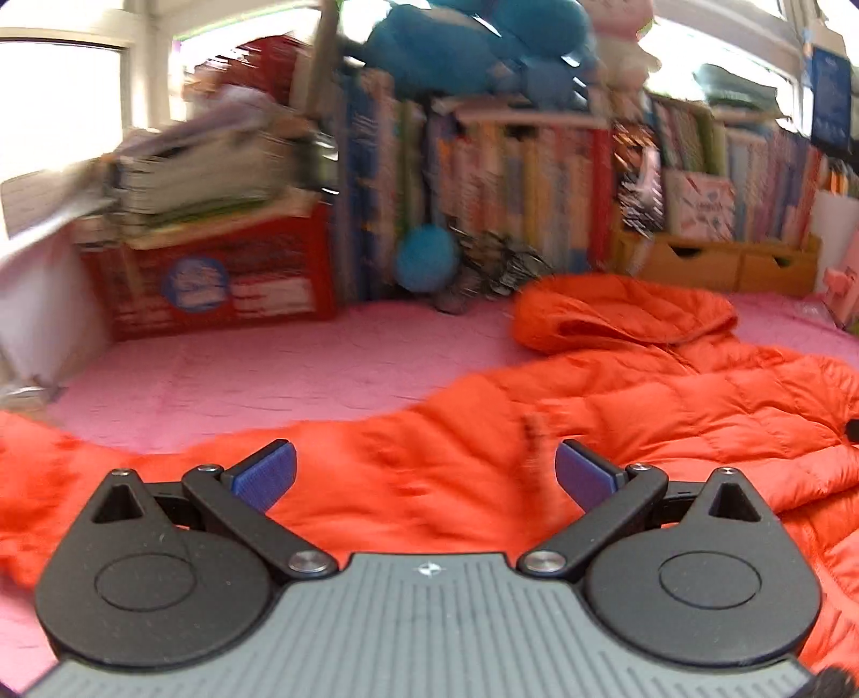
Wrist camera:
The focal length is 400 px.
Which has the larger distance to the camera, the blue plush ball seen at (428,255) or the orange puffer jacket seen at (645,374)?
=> the blue plush ball
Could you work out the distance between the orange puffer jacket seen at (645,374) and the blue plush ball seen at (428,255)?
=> 0.269 m
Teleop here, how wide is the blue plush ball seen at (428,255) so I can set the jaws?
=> 0.072 m
